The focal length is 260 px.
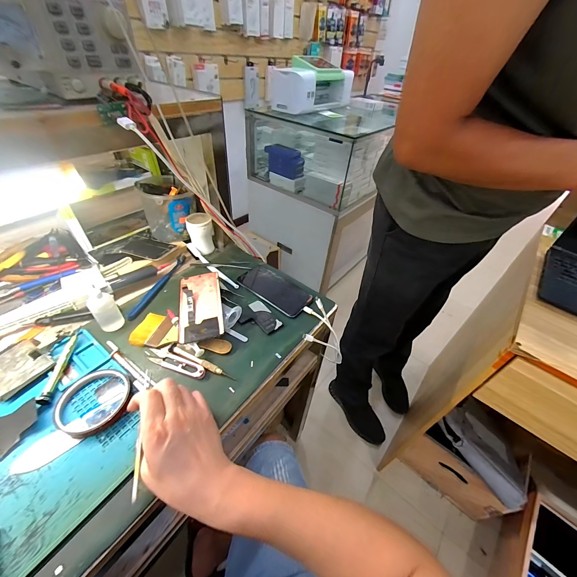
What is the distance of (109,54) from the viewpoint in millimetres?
323

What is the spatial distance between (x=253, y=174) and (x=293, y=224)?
29.8 centimetres

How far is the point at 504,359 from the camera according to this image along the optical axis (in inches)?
18.24

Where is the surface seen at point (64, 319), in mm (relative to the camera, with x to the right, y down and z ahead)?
(-378, 52, 442)

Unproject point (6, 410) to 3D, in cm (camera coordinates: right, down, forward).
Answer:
(-36.0, 15.5, 33.5)

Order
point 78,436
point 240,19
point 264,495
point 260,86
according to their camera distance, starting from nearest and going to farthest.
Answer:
point 264,495, point 78,436, point 240,19, point 260,86

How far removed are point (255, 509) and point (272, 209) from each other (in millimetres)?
1219

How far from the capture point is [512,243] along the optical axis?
134.0cm

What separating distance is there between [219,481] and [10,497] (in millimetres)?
224

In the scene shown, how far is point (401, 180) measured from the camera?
0.533 meters

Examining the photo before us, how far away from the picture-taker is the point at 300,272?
4.506 ft

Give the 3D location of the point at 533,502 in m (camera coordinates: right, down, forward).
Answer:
(0.716, 0.625, 0.768)

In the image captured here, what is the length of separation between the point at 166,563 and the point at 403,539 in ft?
2.778

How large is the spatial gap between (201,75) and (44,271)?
1264 mm

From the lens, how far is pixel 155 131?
0.358 metres

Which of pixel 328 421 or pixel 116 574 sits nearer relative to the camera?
pixel 116 574

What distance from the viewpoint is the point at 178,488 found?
25.4 cm

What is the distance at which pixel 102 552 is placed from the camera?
0.253 metres

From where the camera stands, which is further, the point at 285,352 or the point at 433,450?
the point at 433,450

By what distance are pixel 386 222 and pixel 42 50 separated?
0.589m

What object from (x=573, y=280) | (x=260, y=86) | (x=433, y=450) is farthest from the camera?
(x=260, y=86)

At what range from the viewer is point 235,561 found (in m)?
0.455
